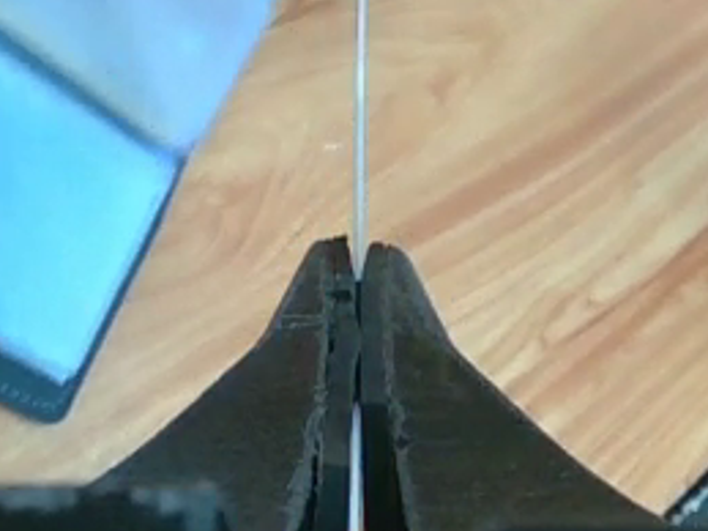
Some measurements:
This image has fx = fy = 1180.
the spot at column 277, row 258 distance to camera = 13 inches.
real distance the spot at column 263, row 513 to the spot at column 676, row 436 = 14 inches.
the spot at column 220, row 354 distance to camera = 12 inches.
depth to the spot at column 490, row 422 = 4 inches.
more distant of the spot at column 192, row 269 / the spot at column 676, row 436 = The spot at column 676, row 436.
